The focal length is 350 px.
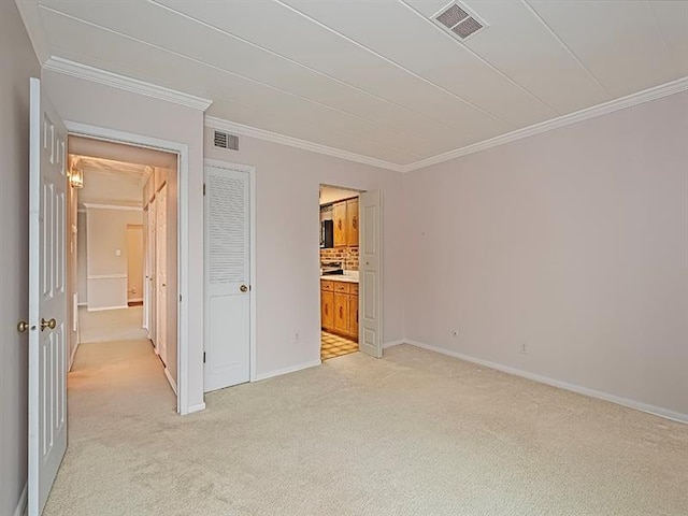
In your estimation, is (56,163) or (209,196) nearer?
(56,163)

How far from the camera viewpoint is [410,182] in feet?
17.2

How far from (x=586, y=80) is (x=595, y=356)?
242cm

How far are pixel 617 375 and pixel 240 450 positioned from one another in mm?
3263

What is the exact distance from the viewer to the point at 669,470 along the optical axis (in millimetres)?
2186

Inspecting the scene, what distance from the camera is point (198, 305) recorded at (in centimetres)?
303

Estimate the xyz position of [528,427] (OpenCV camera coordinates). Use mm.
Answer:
(1421, 1305, 2719)

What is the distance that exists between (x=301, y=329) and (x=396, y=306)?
5.39ft

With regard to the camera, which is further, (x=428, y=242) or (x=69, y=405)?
(x=428, y=242)

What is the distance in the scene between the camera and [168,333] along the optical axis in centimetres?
394

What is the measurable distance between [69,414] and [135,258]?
826cm

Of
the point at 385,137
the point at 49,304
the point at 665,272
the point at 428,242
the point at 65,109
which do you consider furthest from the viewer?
the point at 428,242

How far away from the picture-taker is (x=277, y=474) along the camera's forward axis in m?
2.14

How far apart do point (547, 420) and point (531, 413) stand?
151 mm

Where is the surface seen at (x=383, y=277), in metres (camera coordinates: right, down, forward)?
(0.55, 0.28, 4.90)

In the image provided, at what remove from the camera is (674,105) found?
285 cm

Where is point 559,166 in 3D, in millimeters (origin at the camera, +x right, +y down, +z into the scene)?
(2174, -927, 3559)

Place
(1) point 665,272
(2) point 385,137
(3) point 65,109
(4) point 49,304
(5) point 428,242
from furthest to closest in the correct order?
(5) point 428,242
(2) point 385,137
(1) point 665,272
(3) point 65,109
(4) point 49,304

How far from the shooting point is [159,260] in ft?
16.0

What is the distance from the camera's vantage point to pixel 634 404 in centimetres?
306

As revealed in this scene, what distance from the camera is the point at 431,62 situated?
2467mm

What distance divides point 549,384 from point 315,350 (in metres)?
2.55

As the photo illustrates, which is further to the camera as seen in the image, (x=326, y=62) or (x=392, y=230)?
(x=392, y=230)
